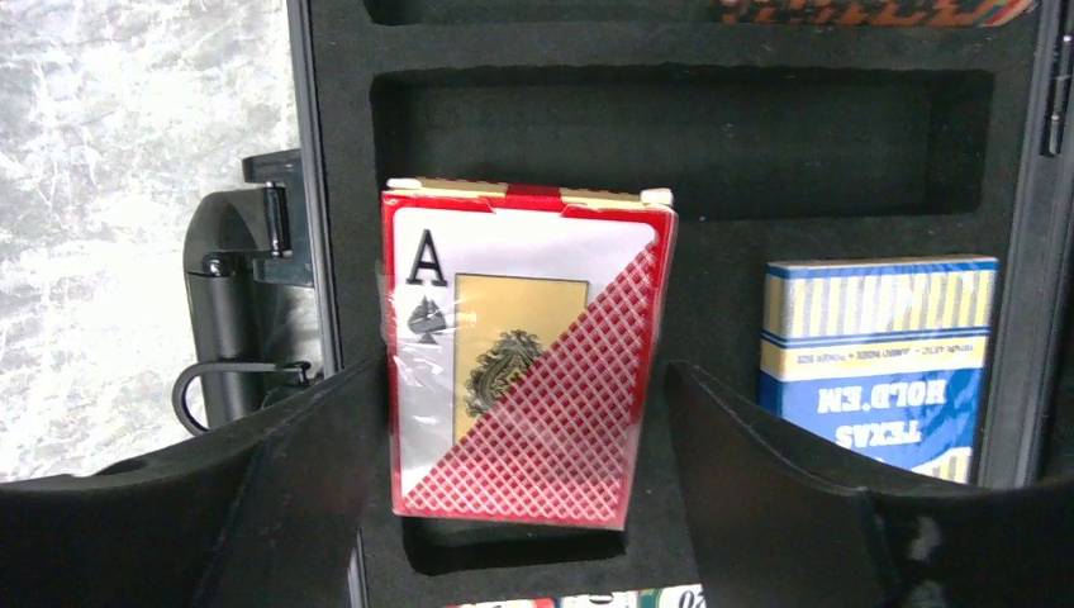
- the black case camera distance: 17.4 centimetres
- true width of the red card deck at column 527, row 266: 6.5 centimetres
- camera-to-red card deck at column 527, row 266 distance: 12.7 centimetres
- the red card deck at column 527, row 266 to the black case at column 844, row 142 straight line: 11.8 centimetres
